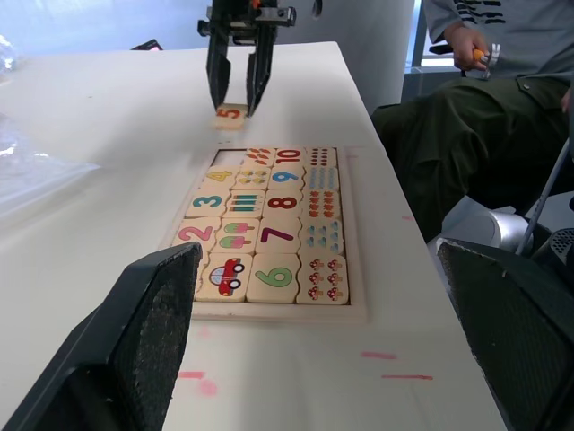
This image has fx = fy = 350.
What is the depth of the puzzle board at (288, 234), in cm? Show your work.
Physical size ≈ 12.6 cm
Opposite edges: (166, 236), (356, 234)
Size in the image = √((356 − 166)² + (236 − 234)²) = 190 px
Distance = focal length × physical size ÷ size in the image = 350 × 12.6 ÷ 190 = 23.2 cm
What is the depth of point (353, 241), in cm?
22.7
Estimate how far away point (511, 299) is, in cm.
7.1
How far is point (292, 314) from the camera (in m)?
0.183
